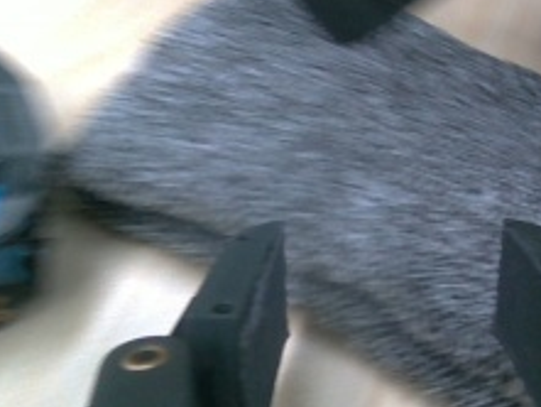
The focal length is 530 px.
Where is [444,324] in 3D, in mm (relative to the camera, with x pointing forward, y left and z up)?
(102, -35, -24)

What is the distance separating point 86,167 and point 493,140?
0.361 feet

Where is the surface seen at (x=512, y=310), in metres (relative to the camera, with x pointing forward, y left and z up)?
(0.083, -0.040, -0.018)

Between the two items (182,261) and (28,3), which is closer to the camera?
(182,261)

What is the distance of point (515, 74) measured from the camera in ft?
0.568

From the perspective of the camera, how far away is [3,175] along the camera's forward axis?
4.77 inches

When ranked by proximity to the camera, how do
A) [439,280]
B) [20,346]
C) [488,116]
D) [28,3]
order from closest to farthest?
[439,280] → [20,346] → [488,116] → [28,3]

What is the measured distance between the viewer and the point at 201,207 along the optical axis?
0.120 metres

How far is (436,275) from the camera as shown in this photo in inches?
4.29

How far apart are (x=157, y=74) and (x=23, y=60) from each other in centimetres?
6.0

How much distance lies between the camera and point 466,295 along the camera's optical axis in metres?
0.107

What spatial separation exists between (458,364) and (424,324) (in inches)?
0.43

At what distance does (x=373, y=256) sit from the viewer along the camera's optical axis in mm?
110

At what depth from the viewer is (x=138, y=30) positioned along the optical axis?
0.194 meters

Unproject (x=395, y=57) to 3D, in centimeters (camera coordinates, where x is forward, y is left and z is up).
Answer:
(17.6, -4.2, 4.9)

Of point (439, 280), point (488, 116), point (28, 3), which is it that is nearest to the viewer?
point (439, 280)

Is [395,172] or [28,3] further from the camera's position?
[28,3]

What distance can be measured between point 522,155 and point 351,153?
2.05 inches

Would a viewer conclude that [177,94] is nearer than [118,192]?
No

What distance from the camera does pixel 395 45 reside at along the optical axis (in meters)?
0.180

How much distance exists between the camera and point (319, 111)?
157mm

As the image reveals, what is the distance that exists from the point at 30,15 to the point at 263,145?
10.8cm
